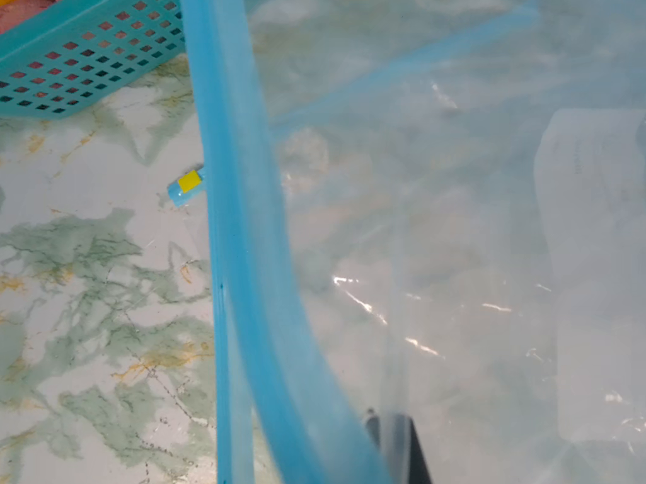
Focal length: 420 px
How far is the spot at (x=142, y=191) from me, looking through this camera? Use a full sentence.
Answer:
The spot at (x=142, y=191) has a depth from the camera of 30.4 centimetres.
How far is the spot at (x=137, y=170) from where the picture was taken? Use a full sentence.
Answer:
By my estimate, the spot at (x=137, y=170) is 30.6 centimetres from the camera.
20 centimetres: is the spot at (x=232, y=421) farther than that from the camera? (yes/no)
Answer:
Yes.
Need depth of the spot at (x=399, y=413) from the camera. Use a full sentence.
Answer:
The spot at (x=399, y=413) lies at roughly 26.1 centimetres from the camera.
